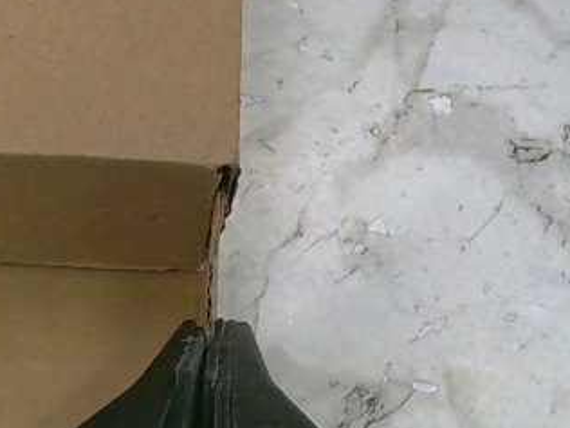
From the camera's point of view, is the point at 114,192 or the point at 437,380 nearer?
the point at 114,192

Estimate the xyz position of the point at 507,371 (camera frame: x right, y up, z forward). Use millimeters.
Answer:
(60, -42, 191)

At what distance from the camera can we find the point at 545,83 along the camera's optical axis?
22.1 centimetres

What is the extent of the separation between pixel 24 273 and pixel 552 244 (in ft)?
0.48

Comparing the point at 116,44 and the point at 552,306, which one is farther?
the point at 552,306

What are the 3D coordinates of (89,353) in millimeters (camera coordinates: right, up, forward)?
(-48, -34, 171)

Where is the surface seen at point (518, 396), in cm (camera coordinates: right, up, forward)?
(6.2, -4.9, 18.9)

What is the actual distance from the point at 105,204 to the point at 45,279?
0.04m

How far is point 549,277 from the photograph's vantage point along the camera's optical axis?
20.1cm

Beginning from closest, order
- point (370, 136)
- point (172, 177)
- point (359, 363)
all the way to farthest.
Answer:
point (172, 177) < point (359, 363) < point (370, 136)

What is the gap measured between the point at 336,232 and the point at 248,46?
0.201ft

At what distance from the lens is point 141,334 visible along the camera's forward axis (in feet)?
0.57

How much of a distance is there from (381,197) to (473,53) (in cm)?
5.7

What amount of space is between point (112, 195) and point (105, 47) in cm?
2.9

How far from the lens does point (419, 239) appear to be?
19.9 cm

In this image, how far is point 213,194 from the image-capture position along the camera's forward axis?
142 millimetres

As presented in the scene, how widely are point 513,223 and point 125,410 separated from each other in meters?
0.14

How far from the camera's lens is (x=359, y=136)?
206 millimetres

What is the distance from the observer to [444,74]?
21.7 cm

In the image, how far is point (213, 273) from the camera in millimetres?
185

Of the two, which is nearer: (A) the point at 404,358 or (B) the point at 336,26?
(A) the point at 404,358

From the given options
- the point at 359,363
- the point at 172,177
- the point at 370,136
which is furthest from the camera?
the point at 370,136

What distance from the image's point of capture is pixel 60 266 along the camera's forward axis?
0.17 metres
